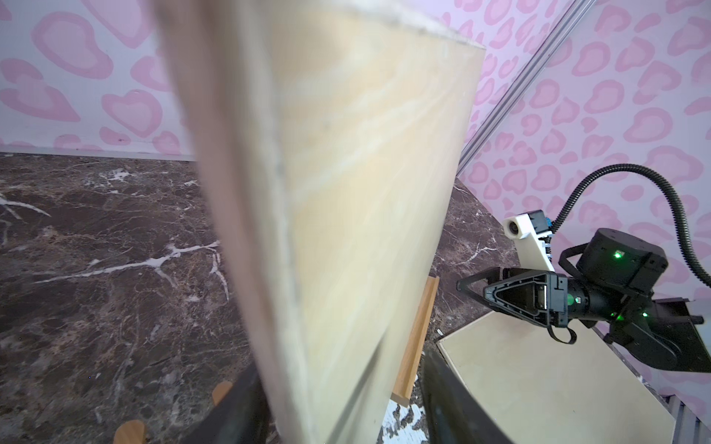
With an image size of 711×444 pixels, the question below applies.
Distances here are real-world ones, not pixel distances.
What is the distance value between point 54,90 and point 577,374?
952 millimetres

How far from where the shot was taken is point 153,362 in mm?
253

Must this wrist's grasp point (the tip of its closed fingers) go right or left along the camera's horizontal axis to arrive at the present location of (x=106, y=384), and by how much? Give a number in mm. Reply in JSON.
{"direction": "left", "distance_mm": 224}

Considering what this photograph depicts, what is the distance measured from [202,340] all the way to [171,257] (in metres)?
0.114

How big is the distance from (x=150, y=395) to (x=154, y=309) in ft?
0.273

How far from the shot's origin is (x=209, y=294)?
31.5cm

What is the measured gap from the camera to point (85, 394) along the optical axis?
221mm

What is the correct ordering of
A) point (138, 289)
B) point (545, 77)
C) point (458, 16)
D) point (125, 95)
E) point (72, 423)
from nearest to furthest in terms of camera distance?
point (72, 423)
point (138, 289)
point (125, 95)
point (458, 16)
point (545, 77)

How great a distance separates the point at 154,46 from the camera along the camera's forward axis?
1.161 ft

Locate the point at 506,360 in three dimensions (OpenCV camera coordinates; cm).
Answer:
(27.2, 22.4, 42.5)

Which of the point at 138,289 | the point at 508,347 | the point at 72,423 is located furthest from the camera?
the point at 508,347

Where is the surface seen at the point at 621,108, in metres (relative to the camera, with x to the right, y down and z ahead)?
(0.666, -0.255, 0.603)

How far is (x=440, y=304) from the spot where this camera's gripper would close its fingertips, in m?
0.407

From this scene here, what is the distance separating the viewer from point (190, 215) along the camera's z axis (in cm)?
37.7

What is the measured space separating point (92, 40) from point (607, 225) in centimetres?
107.6

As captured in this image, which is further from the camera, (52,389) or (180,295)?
(180,295)

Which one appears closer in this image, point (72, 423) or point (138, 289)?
point (72, 423)

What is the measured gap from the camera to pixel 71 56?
32.5 centimetres

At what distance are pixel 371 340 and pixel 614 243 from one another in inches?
16.46

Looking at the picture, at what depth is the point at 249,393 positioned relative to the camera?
7.0 cm

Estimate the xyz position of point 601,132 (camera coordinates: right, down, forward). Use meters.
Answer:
(0.648, -0.212, 0.632)

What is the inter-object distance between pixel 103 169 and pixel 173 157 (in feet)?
0.310

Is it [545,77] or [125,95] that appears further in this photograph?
[545,77]

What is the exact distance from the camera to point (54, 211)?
309 millimetres

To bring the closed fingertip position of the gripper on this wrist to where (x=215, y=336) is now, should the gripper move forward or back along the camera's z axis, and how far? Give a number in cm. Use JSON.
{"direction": "forward", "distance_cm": 19.2}

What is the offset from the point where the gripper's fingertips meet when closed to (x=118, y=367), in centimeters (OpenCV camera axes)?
(-22.2, 8.3, 14.5)

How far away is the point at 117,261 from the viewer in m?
0.299
